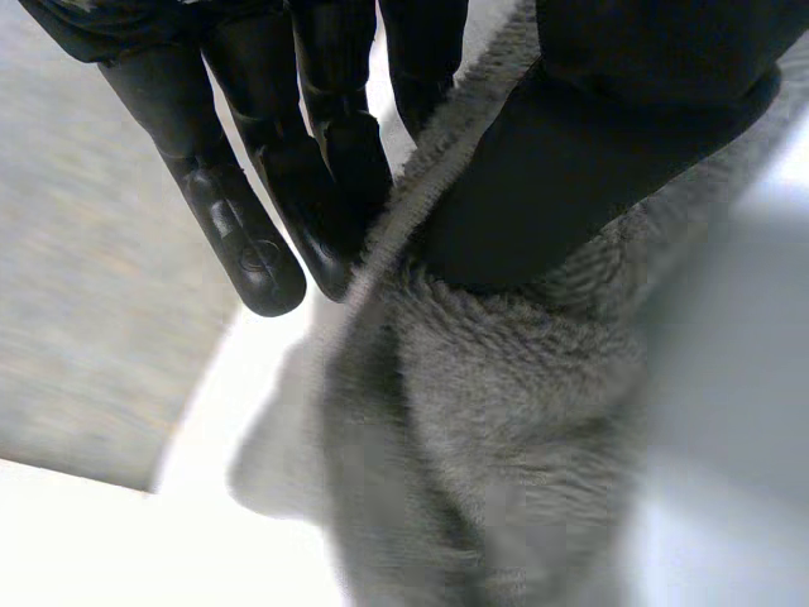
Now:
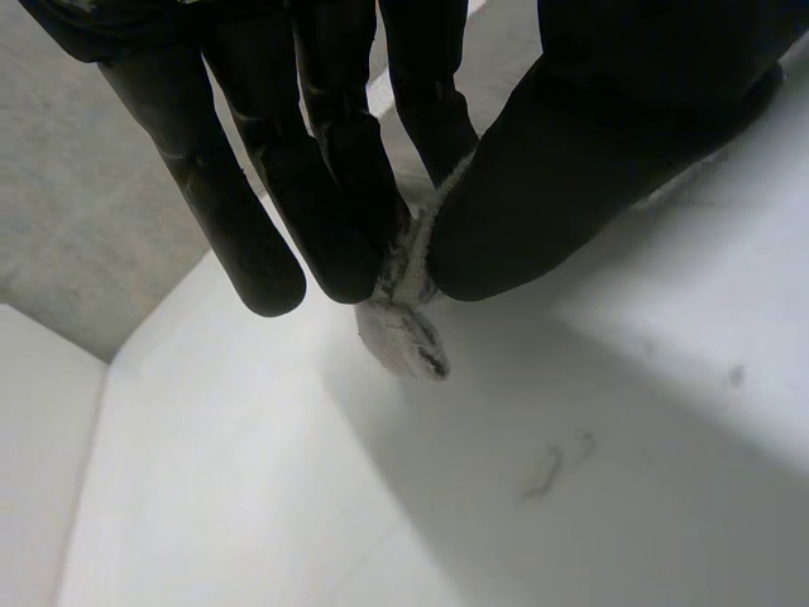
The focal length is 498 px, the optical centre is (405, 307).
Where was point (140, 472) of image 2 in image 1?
out of view
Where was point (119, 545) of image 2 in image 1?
out of view
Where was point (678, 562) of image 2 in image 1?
out of view
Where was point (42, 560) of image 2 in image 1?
out of view
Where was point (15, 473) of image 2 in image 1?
out of view
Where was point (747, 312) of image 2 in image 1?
out of view
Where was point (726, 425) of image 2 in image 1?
out of view
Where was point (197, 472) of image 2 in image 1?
out of view
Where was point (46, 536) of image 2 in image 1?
out of view
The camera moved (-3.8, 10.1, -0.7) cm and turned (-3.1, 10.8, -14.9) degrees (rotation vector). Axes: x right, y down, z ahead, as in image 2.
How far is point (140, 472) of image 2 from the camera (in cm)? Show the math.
In image 1: out of view, so can't triangulate
Depth ≈ 33.4 cm
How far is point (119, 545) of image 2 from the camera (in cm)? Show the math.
In image 1: out of view, so can't triangulate
Depth ≈ 28.9 cm
